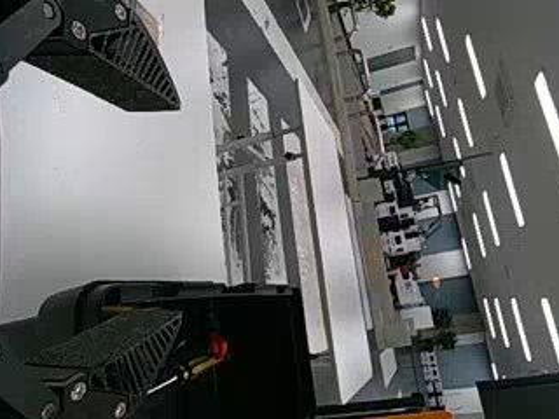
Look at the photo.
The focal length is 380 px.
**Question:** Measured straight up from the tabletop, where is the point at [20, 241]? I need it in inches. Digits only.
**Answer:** 0

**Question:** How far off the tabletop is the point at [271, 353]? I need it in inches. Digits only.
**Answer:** 4

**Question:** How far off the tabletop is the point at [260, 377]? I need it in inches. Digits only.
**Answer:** 3

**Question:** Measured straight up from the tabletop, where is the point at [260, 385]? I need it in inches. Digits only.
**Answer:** 3

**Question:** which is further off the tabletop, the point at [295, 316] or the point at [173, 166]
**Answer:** point at [295, 316]

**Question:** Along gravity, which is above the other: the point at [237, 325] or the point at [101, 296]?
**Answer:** point at [101, 296]

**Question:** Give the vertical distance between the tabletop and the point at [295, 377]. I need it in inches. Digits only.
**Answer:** 5

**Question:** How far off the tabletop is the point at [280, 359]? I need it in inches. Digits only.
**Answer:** 4

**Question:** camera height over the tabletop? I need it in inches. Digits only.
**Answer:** 13

